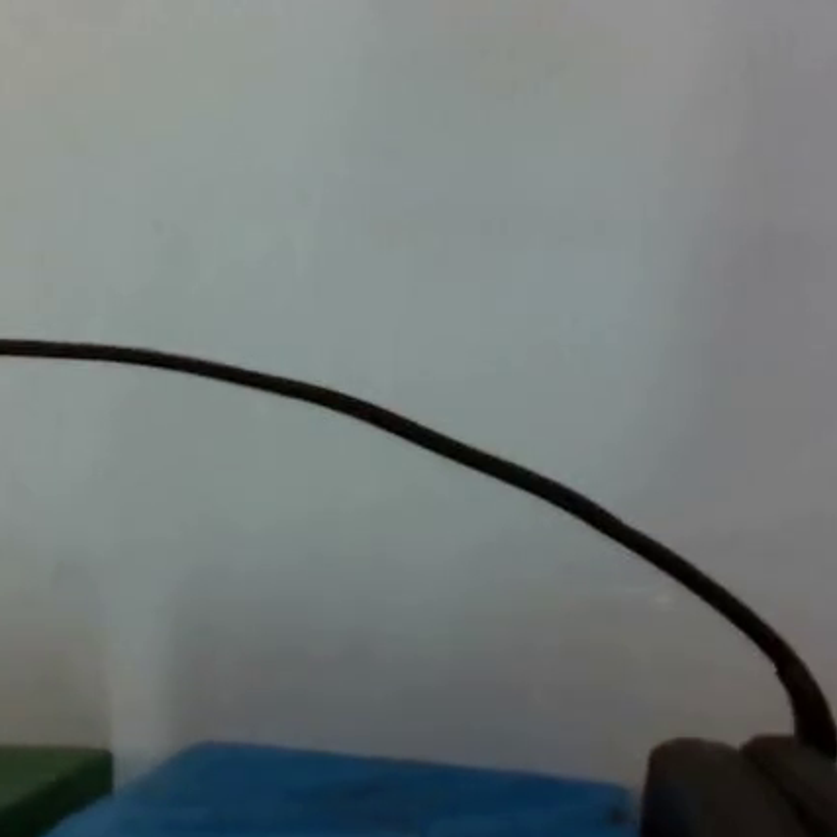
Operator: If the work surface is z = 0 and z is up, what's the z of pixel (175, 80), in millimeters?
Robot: It's 0 mm up.
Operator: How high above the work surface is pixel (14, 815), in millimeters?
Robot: Its height is 28 mm.
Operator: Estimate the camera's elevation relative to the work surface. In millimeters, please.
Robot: It's 144 mm up.
